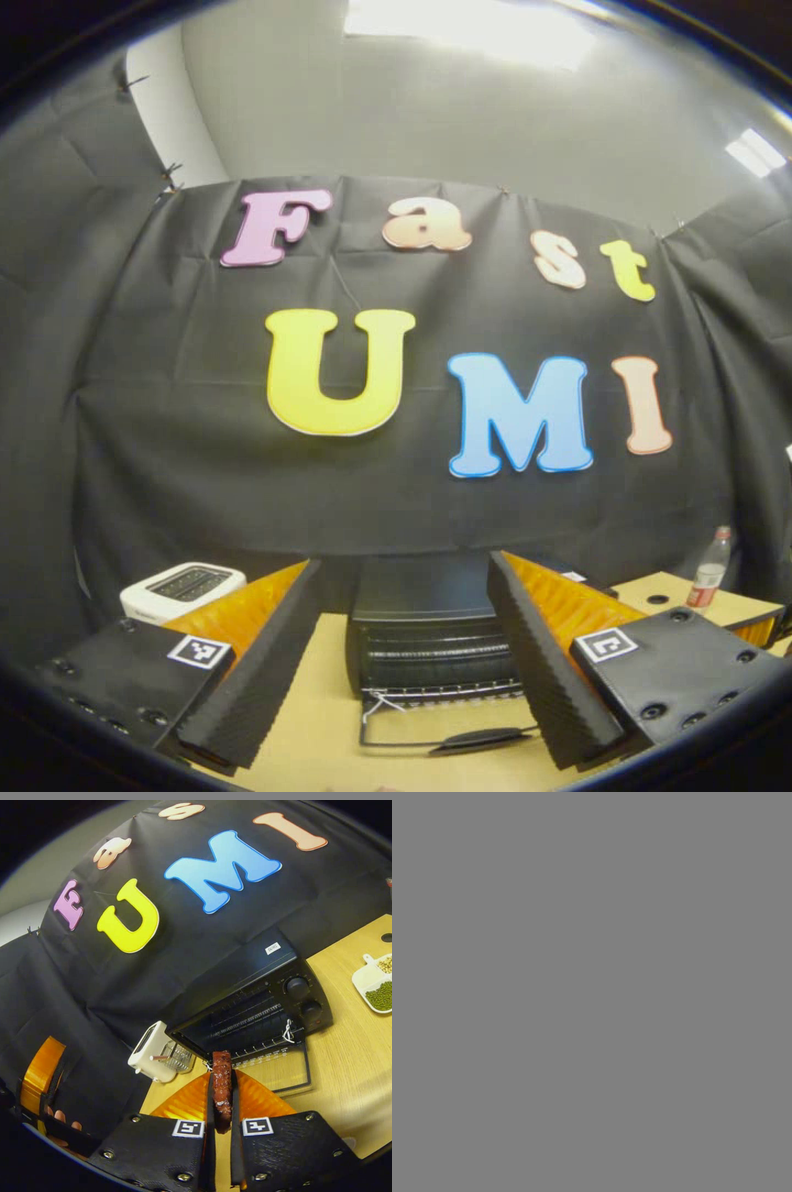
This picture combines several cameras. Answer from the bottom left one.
Question: Does the spot at (84, 1032) sit beyond the 50 cm mark from the camera? Return a boolean.
Answer: True

Question: How far is the spot at (158, 1111) away from the spot at (278, 899)?
Answer: 63.0 cm.

Question: What's the camera's distance to the spot at (249, 1096)?
Answer: 9.2 cm.

Question: which is nearer, the spot at (158, 1111) or the spot at (316, 1086)
Answer: The spot at (158, 1111).

Question: Could you figure out which of the spot at (289, 932) and the spot at (318, 993) is farther away?
Answer: The spot at (289, 932).

Question: What distance is the spot at (278, 899) from the camera at?
Answer: 44.0 cm.

Question: Give me the direct distance from the spot at (289, 932) to the spot at (84, 1032).
Answer: 124.0 cm.

